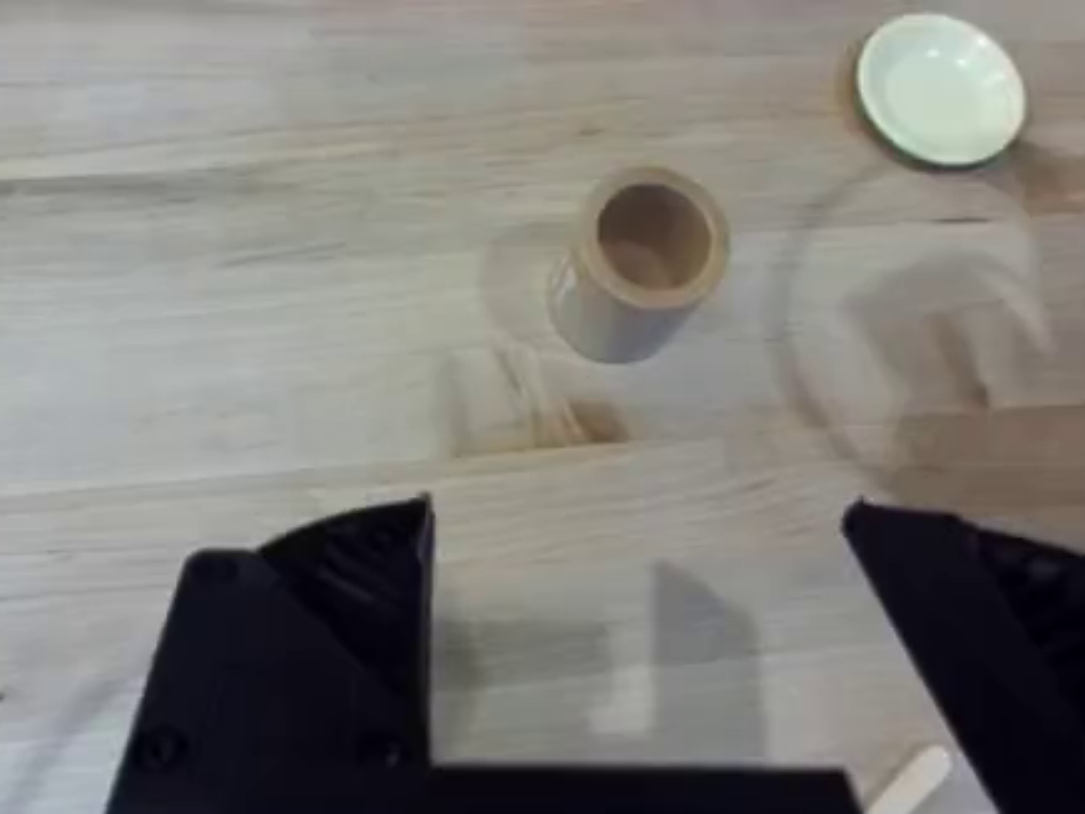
I'm curious how wide the tan container is.
1: 0.052 m
2: 0.024 m
1
The tan container length?
1: 0.036 m
2: 0.008 m
3: 0.076 m
4: 0.017 m
3
How far away does the tan container sit from the point where this was shot?
1: 0.663 m
2: 2.107 m
3: 1.182 m
4: 0.372 m
4
